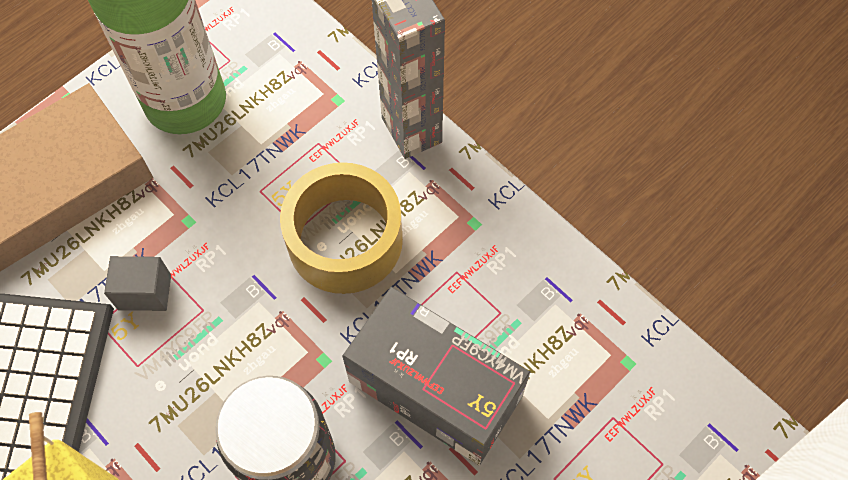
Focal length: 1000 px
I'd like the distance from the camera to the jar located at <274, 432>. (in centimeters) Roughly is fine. Around 67 cm.
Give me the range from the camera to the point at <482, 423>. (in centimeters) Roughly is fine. Around 71 cm.
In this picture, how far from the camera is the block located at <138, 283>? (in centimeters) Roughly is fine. Around 79 cm.
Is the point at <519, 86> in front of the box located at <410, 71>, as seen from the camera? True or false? False.
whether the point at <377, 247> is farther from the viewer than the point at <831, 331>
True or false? False.
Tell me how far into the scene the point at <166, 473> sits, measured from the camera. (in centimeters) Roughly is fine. Around 77 cm.
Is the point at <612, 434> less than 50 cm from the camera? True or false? False.
